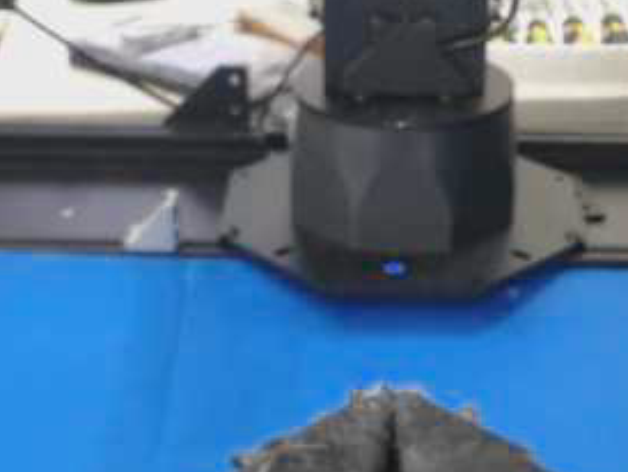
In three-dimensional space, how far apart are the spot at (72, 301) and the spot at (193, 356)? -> 8.3 cm
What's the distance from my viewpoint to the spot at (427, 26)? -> 72.0 cm
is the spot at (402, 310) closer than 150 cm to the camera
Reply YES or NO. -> YES
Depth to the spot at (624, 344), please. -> 73.8 cm
